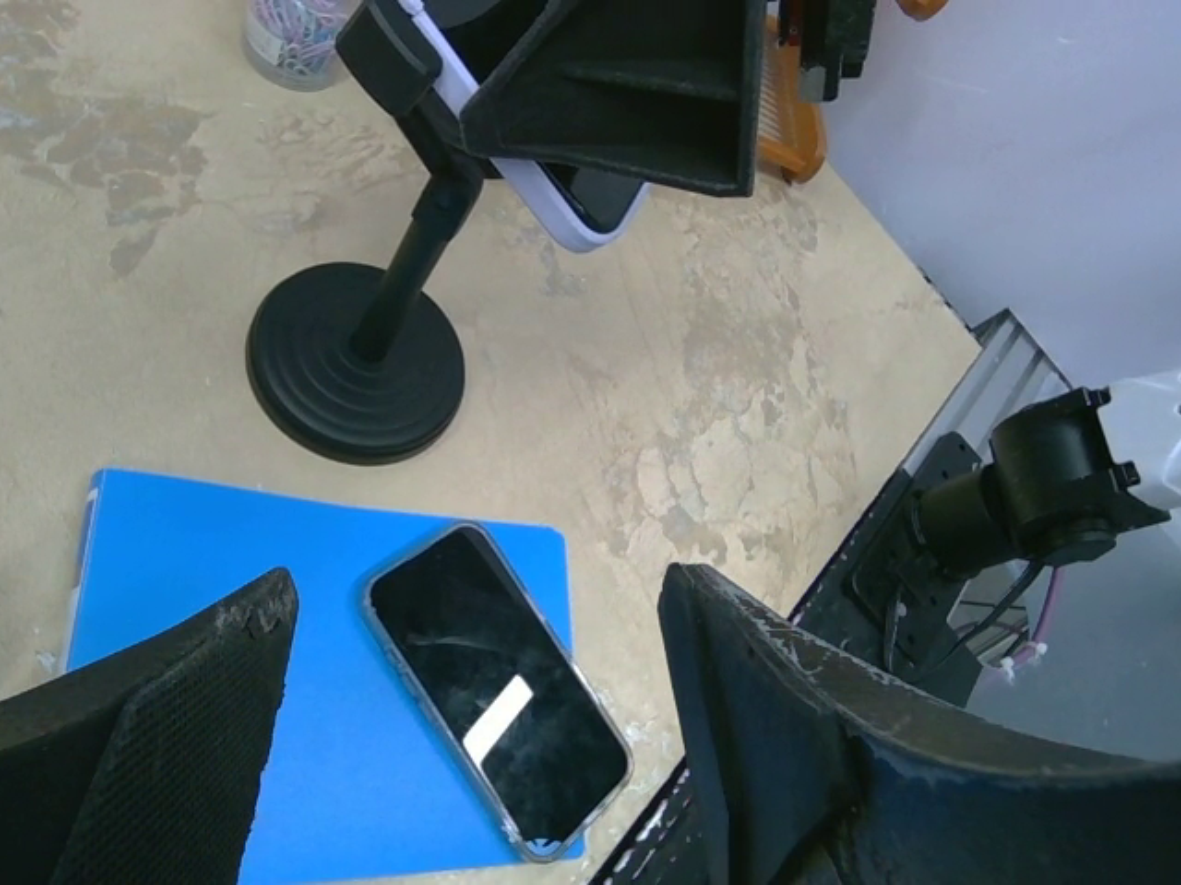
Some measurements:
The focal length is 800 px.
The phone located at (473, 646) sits 37.2 centimetres from the camera.
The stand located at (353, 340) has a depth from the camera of 39.8 centimetres.
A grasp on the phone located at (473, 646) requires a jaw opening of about 7.1 centimetres.
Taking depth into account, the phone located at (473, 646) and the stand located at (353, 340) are 16.2 centimetres apart.
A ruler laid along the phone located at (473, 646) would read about 14.7 centimetres.
